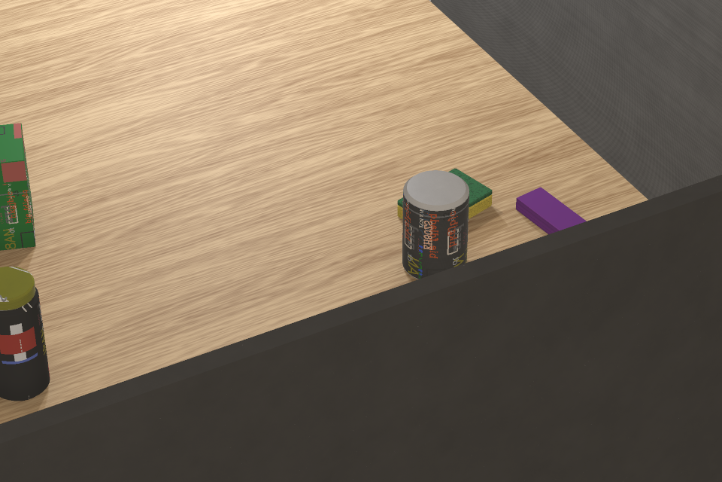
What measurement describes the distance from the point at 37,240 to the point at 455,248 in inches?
19.39

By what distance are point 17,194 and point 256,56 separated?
0.490 meters

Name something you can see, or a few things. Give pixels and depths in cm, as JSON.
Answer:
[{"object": "block", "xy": [547, 211], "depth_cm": 228.3}]

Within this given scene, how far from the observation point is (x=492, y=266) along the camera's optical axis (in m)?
1.618

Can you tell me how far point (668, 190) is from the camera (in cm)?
272.9

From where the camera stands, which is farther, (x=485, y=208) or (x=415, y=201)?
(x=485, y=208)

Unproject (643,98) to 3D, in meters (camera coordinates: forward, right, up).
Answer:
(2.715, 0.395, 0.199)

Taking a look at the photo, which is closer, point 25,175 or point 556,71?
point 25,175

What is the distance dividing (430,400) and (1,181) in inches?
29.07

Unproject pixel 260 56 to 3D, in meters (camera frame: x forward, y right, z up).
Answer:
(2.588, -0.134, 0.246)

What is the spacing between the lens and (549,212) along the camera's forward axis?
228.1 cm

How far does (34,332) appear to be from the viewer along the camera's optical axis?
2006 millimetres

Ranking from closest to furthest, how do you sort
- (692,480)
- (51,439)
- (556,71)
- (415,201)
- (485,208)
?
(51,439) → (692,480) → (415,201) → (485,208) → (556,71)

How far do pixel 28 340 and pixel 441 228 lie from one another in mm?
473

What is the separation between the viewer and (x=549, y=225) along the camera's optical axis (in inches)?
89.33

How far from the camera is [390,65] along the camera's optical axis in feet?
8.426

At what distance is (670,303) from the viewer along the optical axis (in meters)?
1.752

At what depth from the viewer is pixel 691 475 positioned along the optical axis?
1920 millimetres
